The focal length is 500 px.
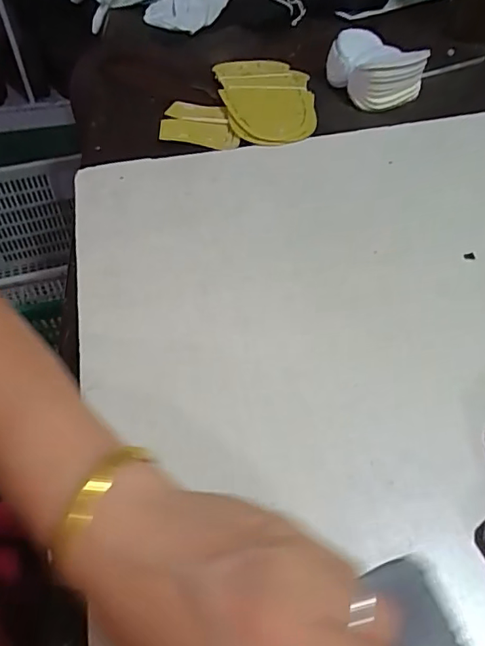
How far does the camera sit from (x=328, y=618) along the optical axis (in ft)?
0.589

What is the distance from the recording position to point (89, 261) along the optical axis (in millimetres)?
395

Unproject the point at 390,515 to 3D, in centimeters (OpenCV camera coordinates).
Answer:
(8.0, 10.4, 26.7)

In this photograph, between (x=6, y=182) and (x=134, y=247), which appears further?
(x=6, y=182)

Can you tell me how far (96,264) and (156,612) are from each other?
278 millimetres

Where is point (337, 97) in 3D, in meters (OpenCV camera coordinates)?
(0.111, -0.264, 0.581)

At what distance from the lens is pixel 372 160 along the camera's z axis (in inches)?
19.25

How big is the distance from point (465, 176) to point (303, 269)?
0.202 metres

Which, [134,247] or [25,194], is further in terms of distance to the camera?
[25,194]

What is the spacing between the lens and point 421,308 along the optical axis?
14.19 inches

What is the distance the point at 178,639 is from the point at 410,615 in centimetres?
12.4

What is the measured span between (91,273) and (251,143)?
22.8 cm

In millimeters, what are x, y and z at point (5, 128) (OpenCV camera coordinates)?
(-914, -752, 1911)

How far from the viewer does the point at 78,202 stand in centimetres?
44.7

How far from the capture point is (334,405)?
31.0cm

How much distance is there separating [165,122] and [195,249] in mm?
198

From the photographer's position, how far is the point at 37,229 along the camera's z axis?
143.3cm

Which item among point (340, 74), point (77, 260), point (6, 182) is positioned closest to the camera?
point (77, 260)

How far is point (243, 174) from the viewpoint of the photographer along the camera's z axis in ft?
1.539

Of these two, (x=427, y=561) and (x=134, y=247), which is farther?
(x=134, y=247)

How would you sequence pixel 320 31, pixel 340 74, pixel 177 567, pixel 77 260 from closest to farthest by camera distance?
pixel 177 567 < pixel 77 260 < pixel 340 74 < pixel 320 31

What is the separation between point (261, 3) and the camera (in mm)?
745

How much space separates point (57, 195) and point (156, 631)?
136.5 centimetres
